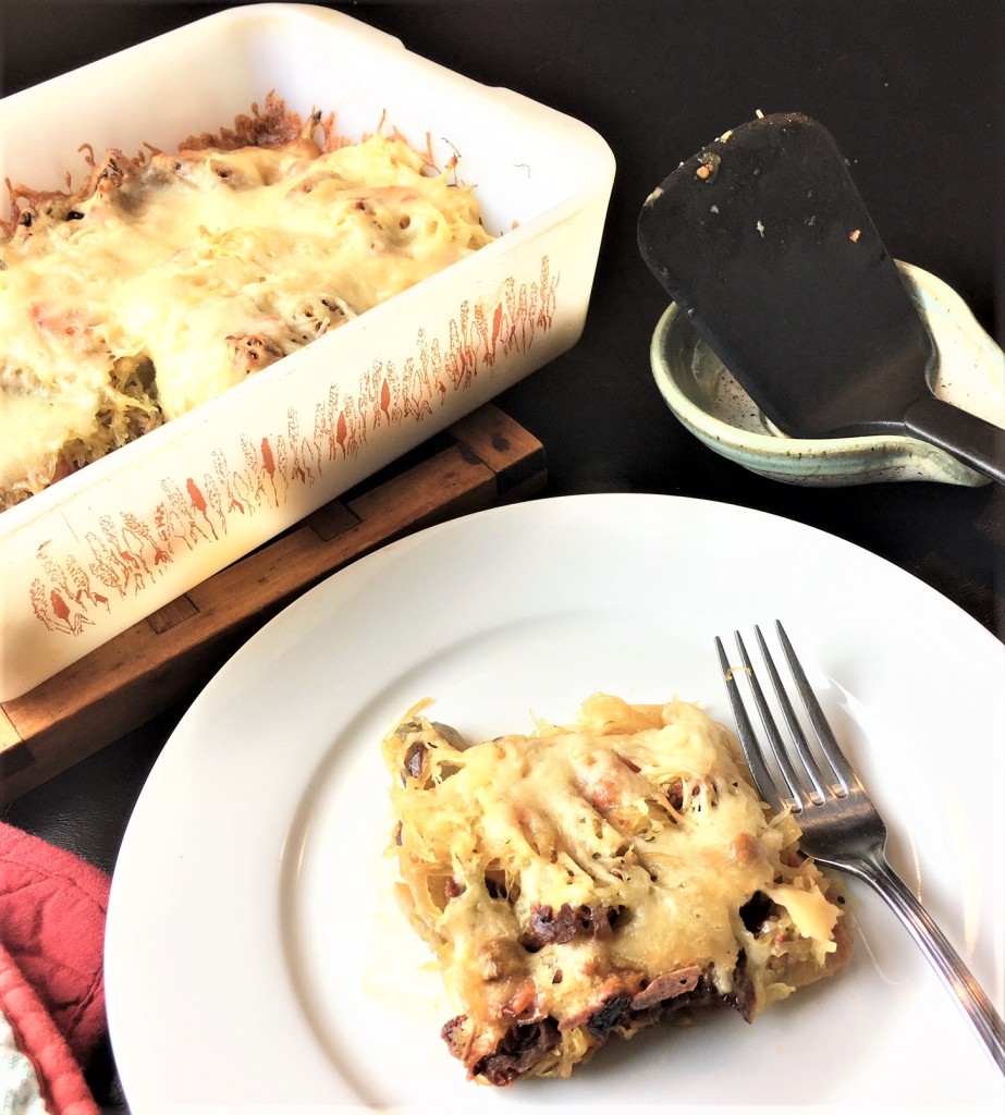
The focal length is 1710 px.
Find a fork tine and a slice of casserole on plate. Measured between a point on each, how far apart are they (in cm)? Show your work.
Fork tine: pixel (748, 736), depth ≈ 41.5 cm
Slice of casserole on plate: pixel (598, 881), depth ≈ 37.7 cm
Gap in the image plane ≈ 4.8 cm
Depth gap = 41.5 − 37.7 = 3.8 cm
Straight-line distance = √(gap in the image plane² + depth gap²) = √(4.8² + 3.8²) = 6.1 cm
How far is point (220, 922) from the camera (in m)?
0.39
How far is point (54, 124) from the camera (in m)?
0.55
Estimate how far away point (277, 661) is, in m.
0.44
